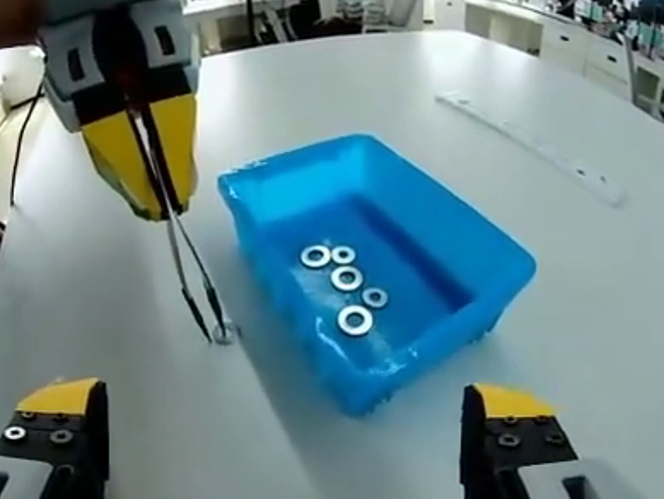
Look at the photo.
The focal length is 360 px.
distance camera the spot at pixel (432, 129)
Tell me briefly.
Somewhere near 39.7 centimetres.

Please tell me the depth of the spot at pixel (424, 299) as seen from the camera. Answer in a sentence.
It's roughly 21.7 centimetres from the lens.

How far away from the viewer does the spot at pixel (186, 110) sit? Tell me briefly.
Roughly 13.0 centimetres.

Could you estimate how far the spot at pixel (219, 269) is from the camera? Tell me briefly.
About 23.4 centimetres.

